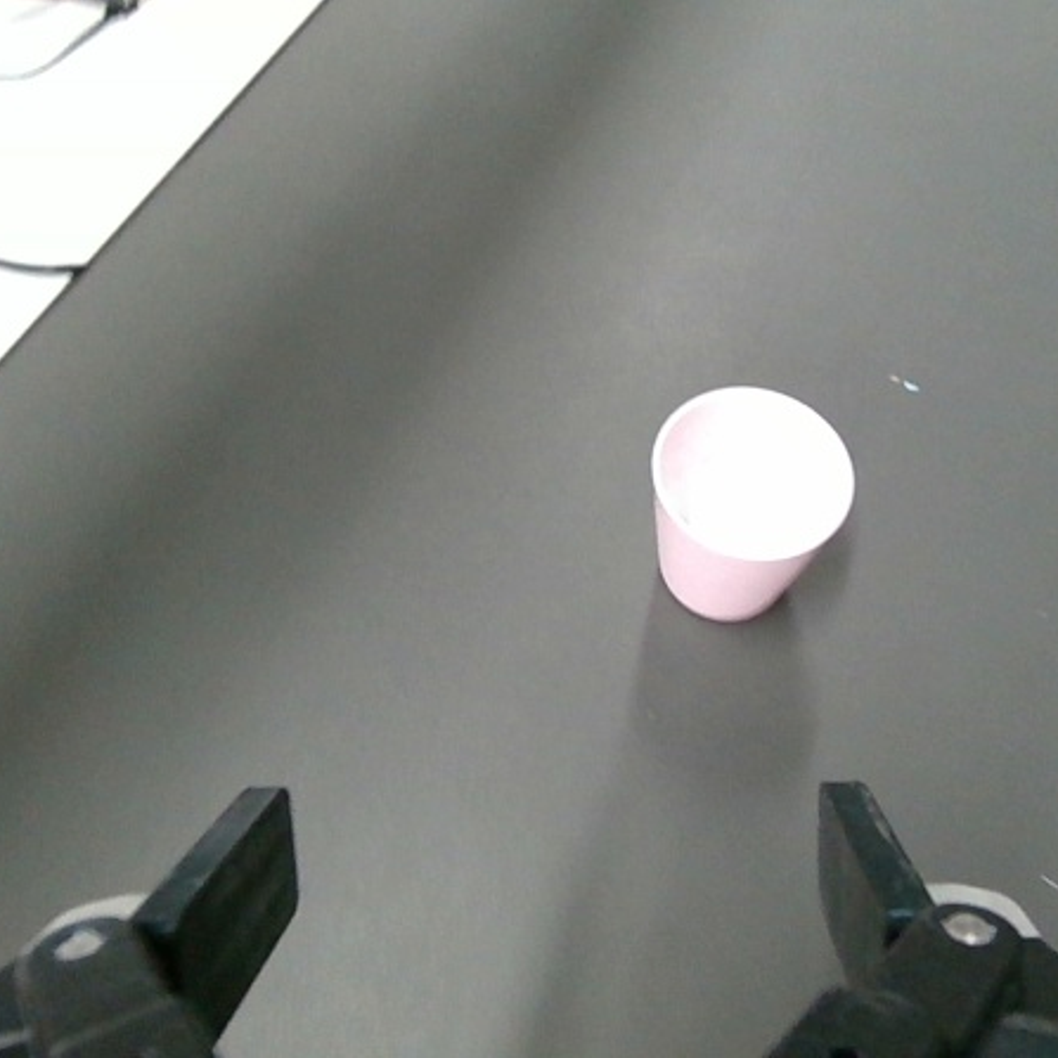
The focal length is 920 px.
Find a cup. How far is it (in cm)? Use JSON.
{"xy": [751, 505], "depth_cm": 39.4}
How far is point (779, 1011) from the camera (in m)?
0.33
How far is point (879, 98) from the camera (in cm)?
59.1
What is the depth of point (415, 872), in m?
0.34
